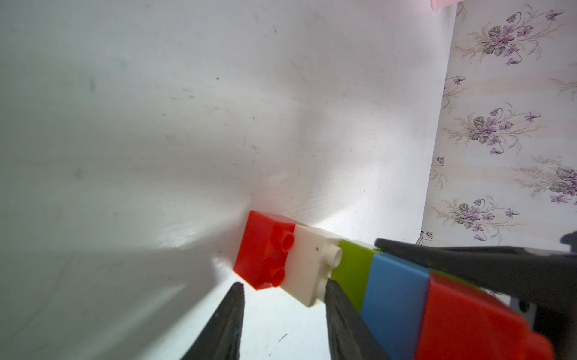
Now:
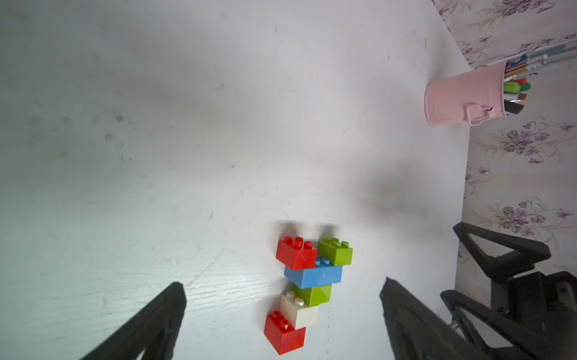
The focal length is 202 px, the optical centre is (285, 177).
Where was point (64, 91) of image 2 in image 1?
out of view
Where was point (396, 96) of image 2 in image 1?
out of view
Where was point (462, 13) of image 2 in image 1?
out of view
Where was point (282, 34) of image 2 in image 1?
out of view
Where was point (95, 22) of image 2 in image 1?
out of view
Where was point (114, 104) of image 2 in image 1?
out of view
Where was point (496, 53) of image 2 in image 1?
out of view
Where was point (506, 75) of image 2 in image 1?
out of view
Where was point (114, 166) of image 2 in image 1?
out of view
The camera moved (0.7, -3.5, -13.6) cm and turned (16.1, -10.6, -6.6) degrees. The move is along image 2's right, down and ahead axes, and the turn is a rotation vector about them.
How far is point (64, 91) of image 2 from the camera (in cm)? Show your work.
Same point in image 1: out of view, so can't triangulate
Depth ≈ 13.4 cm
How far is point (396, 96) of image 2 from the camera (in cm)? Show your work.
Same point in image 1: out of view, so can't triangulate
Depth ≈ 36.1 cm
